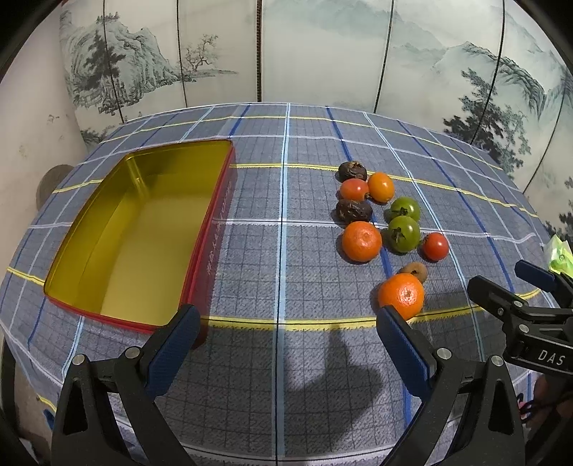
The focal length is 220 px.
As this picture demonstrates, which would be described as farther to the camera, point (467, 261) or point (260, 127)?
point (260, 127)

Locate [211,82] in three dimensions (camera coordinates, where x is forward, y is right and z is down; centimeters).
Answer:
(79.0, -35.6, -75.3)

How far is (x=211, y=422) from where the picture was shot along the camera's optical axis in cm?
11.0

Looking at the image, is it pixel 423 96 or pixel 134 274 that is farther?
pixel 423 96

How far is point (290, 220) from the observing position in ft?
0.768

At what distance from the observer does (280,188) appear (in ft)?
0.878

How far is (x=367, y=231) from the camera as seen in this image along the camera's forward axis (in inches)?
7.39

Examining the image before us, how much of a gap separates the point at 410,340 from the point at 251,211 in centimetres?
20.4

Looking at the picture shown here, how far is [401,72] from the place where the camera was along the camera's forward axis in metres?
0.597

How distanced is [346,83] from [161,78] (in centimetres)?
95.2

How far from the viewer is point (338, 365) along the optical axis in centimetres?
14.3

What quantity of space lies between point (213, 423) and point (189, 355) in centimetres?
5.8

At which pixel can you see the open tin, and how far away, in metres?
(140, 229), 0.219 metres

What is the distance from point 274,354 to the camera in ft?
0.488

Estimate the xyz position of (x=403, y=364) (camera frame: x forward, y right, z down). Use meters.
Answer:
(0.073, 0.049, 0.051)

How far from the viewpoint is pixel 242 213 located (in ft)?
0.783

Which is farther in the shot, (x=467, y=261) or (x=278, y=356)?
(x=467, y=261)

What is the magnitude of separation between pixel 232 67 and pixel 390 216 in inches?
36.34
